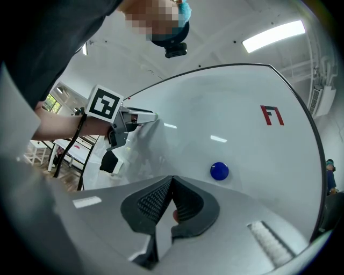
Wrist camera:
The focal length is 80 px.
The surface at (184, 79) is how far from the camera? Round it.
35 cm.
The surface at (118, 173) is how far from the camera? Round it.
23 cm.
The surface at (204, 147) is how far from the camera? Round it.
15 cm.
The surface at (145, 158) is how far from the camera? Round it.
21 cm.
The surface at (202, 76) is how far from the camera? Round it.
29 cm.
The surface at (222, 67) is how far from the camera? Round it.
28 cm.
